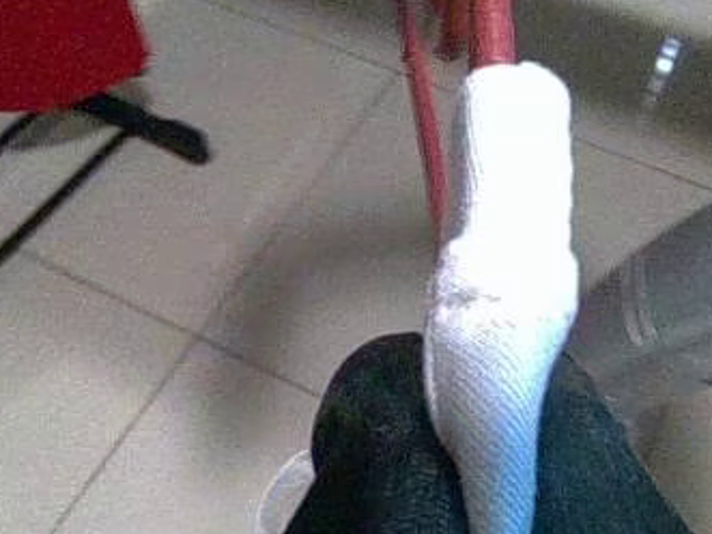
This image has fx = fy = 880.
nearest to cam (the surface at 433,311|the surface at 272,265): The surface at 433,311
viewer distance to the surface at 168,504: 955 millimeters
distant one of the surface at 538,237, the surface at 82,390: The surface at 82,390
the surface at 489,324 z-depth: 69 millimeters
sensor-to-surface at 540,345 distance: 70 millimeters
